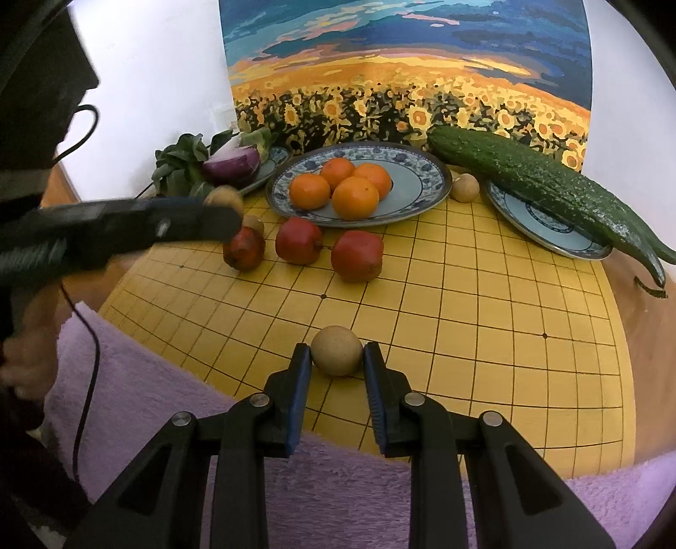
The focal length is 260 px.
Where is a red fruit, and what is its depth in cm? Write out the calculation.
Position in the image: (358, 250)
Endpoints: (331, 256), (382, 256)
Size in the image = 382 - 331 = 51 px
True size ≈ 3.0 cm
Distance from the camera = focal length · true size / size in the image = 260 · 3.0 / 51 = 15.3 cm
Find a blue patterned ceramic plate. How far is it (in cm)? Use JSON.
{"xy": [421, 180], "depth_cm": 22.9}
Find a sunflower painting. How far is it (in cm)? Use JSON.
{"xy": [322, 71], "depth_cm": 24.3}
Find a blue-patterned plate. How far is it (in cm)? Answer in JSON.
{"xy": [280, 155], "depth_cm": 31.7}
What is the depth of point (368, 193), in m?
0.17
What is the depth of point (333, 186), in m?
0.21
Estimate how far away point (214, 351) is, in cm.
14.4
